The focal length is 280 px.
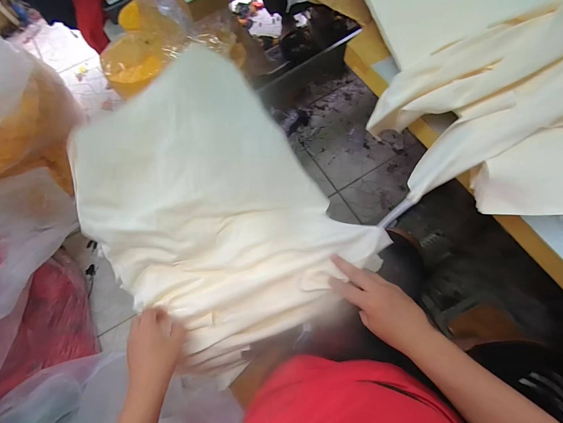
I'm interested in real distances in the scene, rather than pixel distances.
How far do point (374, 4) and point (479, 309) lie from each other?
3.068ft

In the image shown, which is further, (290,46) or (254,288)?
(290,46)

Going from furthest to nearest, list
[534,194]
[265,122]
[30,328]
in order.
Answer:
[30,328]
[265,122]
[534,194]

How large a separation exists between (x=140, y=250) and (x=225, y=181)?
215mm

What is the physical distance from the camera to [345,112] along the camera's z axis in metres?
1.251

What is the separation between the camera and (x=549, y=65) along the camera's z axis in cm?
31.1

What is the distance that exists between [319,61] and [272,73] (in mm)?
249

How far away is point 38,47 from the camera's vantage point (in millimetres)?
1469

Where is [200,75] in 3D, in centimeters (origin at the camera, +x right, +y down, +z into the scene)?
(-15.5, -26.0, 53.3)

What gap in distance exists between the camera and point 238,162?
1.796 feet

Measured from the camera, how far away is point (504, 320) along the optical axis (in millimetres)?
873

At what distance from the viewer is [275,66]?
1197mm

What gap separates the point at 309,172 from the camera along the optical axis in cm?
118.0

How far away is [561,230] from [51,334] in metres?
1.250

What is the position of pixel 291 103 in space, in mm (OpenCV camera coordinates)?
(48, -526, 1346)

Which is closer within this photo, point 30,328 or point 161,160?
point 161,160

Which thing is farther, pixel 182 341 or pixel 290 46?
pixel 290 46

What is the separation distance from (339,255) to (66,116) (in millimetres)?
1167

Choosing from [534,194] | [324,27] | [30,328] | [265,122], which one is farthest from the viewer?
[324,27]

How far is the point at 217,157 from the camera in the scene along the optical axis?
550 mm

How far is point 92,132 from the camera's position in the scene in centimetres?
53.5

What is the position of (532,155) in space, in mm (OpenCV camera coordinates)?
(280, -62, 309)

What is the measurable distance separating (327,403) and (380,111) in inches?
15.31
